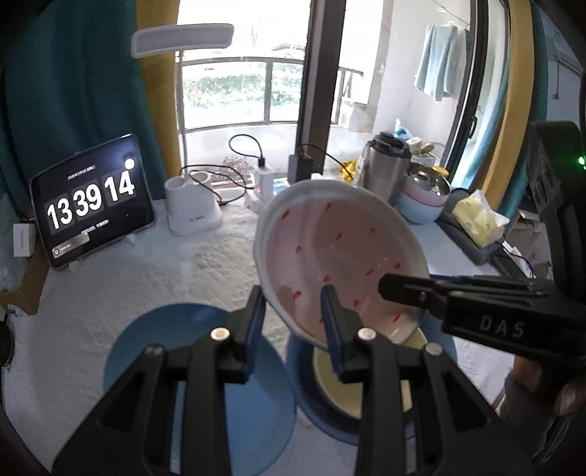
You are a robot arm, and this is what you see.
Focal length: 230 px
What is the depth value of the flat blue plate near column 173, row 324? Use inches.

8.3in

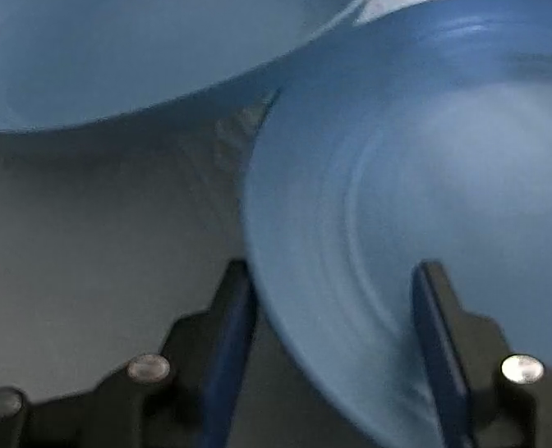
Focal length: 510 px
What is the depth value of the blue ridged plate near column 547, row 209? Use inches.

5.9in

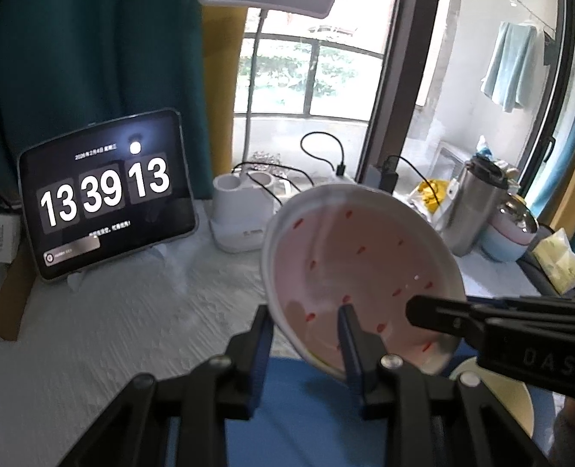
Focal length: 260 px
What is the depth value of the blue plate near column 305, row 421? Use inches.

7.0in

